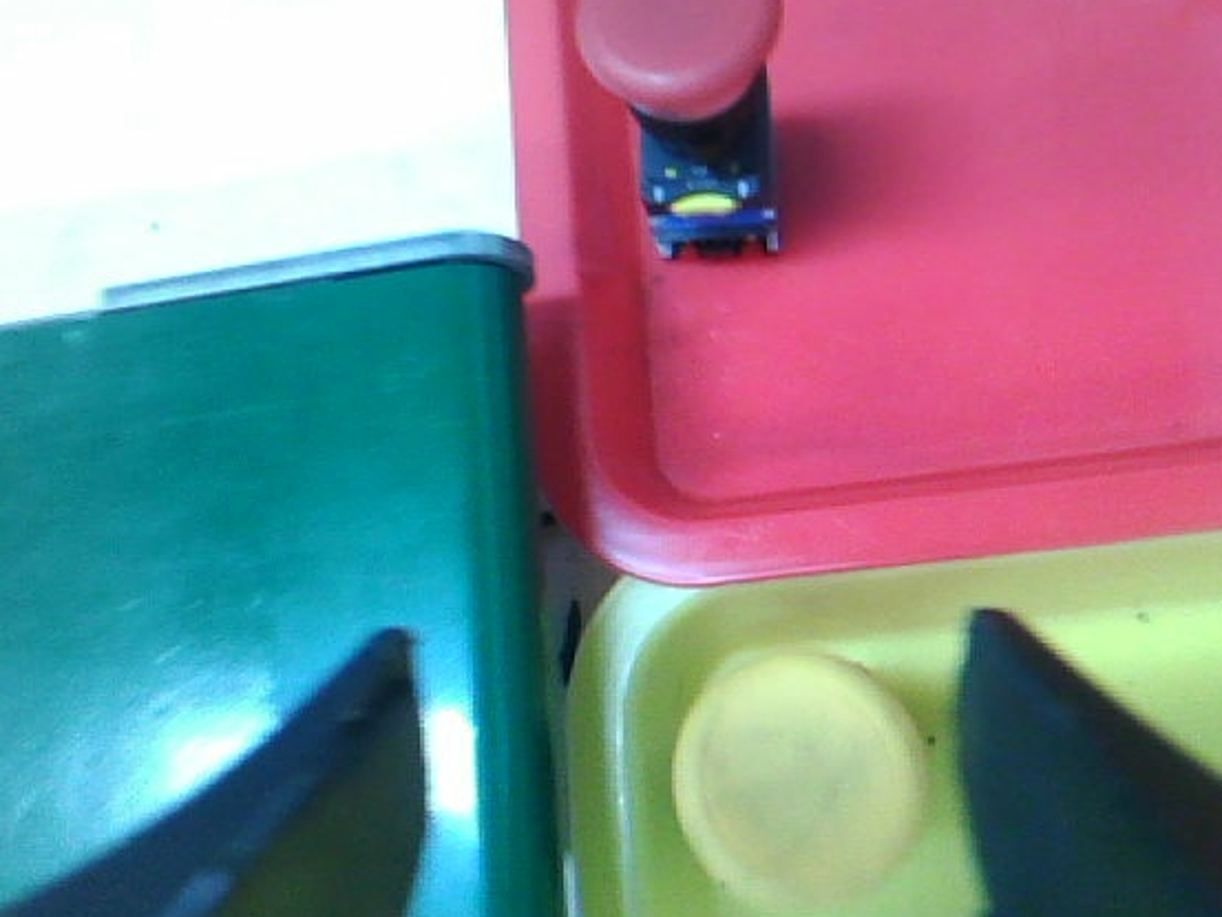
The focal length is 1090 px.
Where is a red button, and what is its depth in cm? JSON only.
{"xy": [683, 23], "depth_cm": 20.3}
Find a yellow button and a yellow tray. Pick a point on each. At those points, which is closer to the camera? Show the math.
Yellow button: at (798, 774), depth: about 16.4 cm
Yellow tray: at (1220, 655), depth: about 23.3 cm
Comparison: 16.4 < 23.3
Closer: yellow button
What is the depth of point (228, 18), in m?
0.318
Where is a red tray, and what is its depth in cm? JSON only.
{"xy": [1044, 343], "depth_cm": 25.6}
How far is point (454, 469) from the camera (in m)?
0.193
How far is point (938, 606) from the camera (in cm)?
23.3
